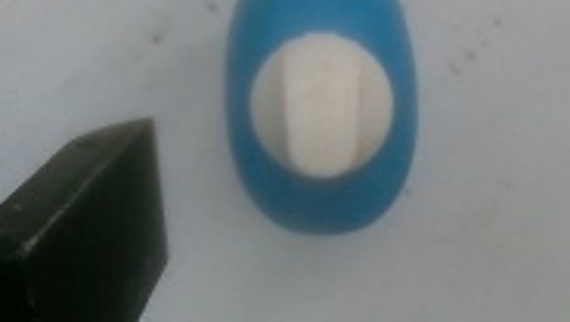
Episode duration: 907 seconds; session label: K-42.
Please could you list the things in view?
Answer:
Blue object with cream round part, dark angular piece, pale speckled surface
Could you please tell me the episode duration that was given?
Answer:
907 seconds
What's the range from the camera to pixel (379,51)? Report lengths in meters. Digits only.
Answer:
0.158
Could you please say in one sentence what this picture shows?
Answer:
The picture shows a rounded blue object with a cream-coloured circular part on a pale surface, with a dark angular piece at the lower left.
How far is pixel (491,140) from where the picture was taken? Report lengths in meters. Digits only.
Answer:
0.336
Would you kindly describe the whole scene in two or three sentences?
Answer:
A smooth blue object with a rounded end extends down from the top of the view, and it has a round cream-coloured part with a raised band across it. It is seen against a pale greyish surface with a few small dark specks. A dark, angular piece, probably a gripper finger, comes in from the lower left.
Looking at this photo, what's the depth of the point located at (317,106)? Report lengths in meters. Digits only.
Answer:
0.145
